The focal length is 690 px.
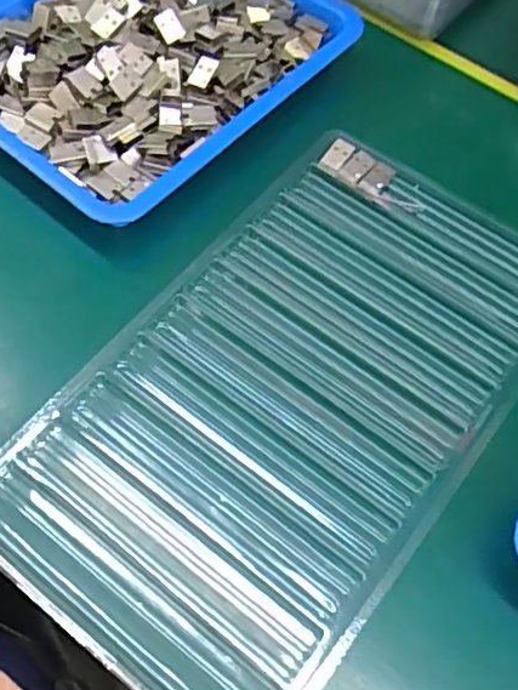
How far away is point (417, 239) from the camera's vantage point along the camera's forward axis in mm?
379

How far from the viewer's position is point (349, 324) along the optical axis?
1.158 ft

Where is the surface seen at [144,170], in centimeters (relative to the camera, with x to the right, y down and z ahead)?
(-6.1, -9.2, 37.1)

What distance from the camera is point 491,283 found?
36.9 cm

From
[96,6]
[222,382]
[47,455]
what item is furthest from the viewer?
[96,6]

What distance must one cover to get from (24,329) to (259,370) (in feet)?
0.448

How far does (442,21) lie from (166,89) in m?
0.184

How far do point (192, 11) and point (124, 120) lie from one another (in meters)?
0.084

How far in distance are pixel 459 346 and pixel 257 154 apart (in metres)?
0.147

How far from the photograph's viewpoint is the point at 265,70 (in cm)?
40.4

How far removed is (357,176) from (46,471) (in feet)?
0.748

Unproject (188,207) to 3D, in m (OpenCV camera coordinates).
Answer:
(-0.038, -0.072, 0.371)

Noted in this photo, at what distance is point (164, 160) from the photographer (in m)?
0.372

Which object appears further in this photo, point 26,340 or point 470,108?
point 470,108

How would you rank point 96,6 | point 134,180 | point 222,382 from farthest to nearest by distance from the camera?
1. point 96,6
2. point 134,180
3. point 222,382

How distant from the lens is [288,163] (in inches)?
15.54

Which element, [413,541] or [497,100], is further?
[497,100]

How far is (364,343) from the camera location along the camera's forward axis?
13.70 inches

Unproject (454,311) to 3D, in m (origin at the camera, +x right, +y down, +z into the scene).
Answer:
(0.097, -0.016, 0.361)

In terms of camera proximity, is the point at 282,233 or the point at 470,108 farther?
the point at 470,108

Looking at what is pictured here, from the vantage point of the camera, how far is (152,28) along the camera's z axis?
1.340ft

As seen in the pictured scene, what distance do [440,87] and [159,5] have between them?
0.582 ft

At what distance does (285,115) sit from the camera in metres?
0.395
